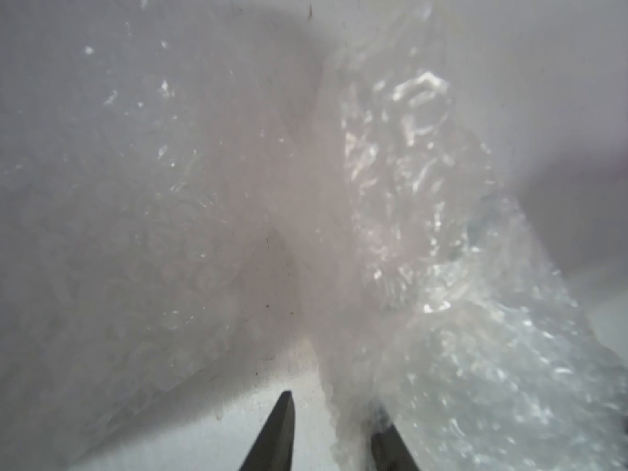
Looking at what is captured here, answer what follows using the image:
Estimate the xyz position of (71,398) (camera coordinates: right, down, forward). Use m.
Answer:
(-0.084, 0.053, 0.086)

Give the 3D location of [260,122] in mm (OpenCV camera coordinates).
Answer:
(-21, -42, 105)

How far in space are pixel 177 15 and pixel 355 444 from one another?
0.618 feet

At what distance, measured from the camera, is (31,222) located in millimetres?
77

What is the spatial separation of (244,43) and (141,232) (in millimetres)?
76

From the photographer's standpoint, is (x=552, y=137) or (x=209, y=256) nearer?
(x=209, y=256)

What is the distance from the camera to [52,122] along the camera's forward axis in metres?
0.077

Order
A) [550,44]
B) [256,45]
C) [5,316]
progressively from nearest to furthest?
[5,316]
[256,45]
[550,44]

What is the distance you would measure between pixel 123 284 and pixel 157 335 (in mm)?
22

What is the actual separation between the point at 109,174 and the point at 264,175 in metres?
0.053

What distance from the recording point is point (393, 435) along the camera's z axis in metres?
0.069

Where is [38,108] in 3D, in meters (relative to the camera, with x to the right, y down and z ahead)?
(-0.082, -0.035, 0.076)

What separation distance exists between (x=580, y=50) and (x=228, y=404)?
0.318 m

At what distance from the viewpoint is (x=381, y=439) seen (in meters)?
0.067

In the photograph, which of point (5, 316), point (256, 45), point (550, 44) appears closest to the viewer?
point (5, 316)

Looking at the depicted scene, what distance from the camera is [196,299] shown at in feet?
0.335

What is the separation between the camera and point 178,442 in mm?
104

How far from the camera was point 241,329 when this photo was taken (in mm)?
112

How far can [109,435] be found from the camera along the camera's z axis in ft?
0.305

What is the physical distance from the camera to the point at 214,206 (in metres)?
0.100

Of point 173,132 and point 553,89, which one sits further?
point 553,89

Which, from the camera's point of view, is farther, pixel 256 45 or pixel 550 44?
pixel 550 44

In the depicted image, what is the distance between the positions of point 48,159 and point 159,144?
3.1 cm
